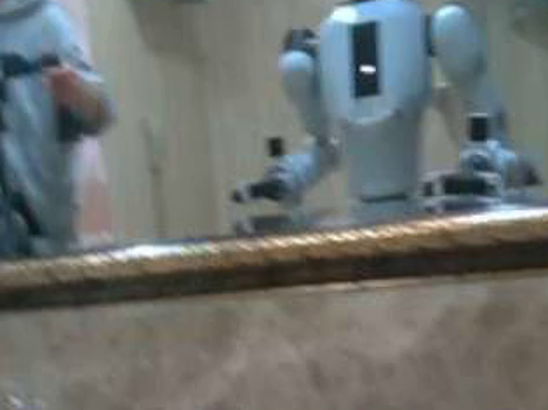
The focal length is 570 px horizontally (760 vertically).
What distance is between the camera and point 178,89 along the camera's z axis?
119.38 inches

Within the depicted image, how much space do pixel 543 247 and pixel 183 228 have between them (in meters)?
2.356

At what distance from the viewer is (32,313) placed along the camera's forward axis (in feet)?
2.443

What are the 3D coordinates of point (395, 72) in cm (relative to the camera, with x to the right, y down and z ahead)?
(30.3, -24.6, 139.5)

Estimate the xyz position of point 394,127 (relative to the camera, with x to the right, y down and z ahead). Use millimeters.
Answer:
(305, -146, 1420)

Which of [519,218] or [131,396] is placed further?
[131,396]

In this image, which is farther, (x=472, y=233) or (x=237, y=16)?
(x=237, y=16)

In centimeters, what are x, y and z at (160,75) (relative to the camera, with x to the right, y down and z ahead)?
(-53.4, -46.5, 288.0)

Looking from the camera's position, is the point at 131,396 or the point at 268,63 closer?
the point at 131,396

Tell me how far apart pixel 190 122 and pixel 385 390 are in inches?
103.55

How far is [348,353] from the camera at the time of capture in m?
0.608

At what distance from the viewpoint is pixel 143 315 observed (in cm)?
69.1

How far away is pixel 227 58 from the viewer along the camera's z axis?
10.847 ft

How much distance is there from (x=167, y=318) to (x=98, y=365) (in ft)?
0.354

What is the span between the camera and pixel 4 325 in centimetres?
76.1

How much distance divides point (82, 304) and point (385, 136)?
2.955 feet

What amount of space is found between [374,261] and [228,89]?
2794mm

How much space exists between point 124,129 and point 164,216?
1.349 ft

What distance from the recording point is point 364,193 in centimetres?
147.9

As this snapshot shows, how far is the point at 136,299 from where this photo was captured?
2.274 ft

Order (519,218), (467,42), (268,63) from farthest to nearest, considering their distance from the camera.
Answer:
(268,63) → (467,42) → (519,218)

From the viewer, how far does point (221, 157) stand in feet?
10.924

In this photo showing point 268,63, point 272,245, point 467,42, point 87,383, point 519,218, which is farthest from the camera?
point 268,63
